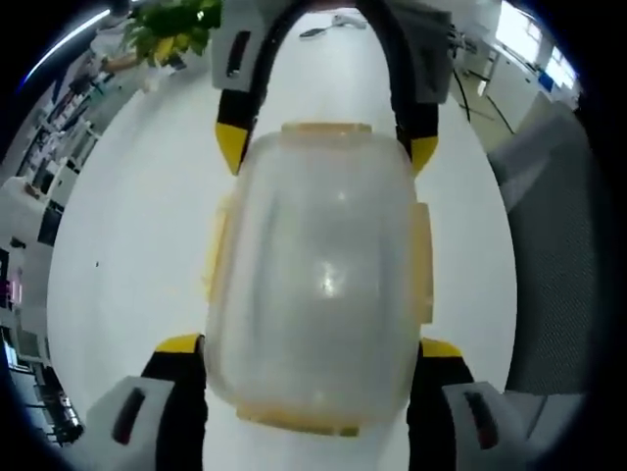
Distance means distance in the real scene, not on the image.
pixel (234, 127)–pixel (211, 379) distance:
14.6 centimetres.
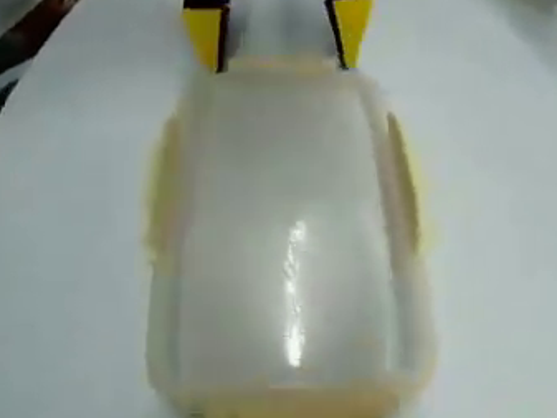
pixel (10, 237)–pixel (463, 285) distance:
23.7 centimetres.
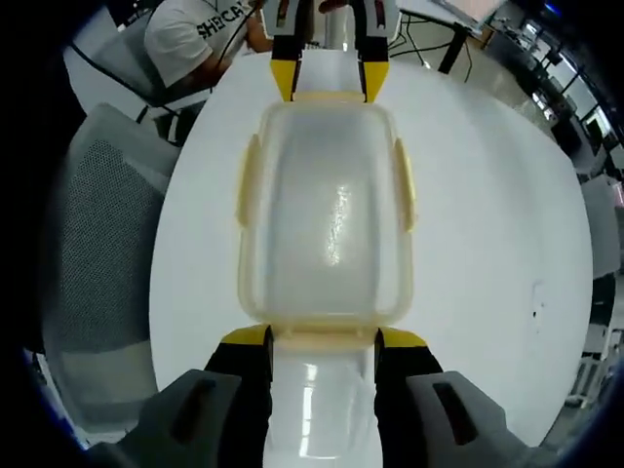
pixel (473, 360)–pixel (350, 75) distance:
47.4 centimetres.
